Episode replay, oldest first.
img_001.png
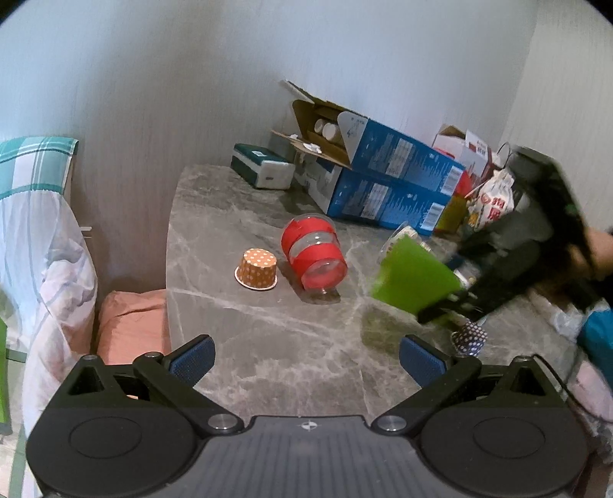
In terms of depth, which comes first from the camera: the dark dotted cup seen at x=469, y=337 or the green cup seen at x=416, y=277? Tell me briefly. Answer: Should be the green cup.
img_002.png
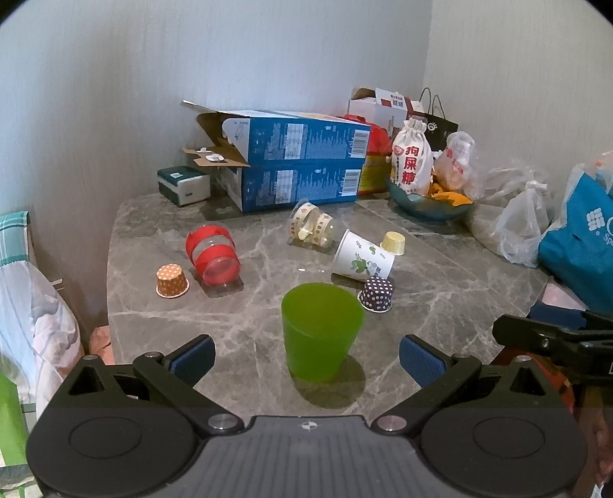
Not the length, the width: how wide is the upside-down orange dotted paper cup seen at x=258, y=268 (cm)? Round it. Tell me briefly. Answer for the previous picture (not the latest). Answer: I'd estimate 4 cm.
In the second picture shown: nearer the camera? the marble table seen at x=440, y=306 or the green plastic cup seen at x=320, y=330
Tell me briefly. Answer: The nearer one is the green plastic cup.
